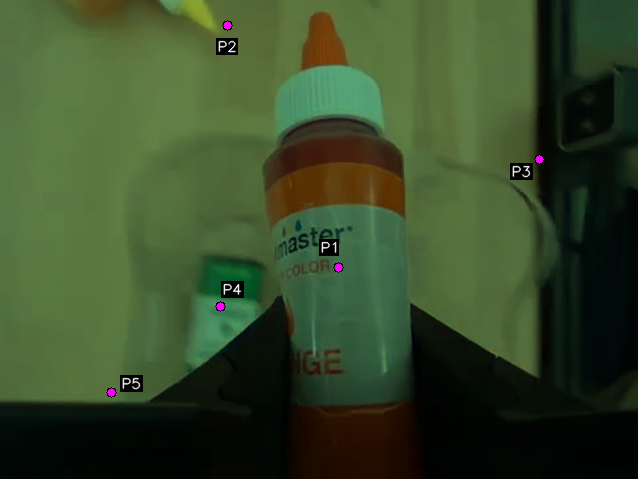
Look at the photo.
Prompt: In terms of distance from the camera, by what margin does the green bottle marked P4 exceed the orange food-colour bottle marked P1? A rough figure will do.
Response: 6 inches

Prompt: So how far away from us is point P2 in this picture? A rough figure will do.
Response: 11 inches

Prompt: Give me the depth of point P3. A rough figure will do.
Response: 13 inches

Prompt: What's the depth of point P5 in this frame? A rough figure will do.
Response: 10 inches

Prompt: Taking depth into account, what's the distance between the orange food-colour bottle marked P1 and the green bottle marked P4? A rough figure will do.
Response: 7 inches

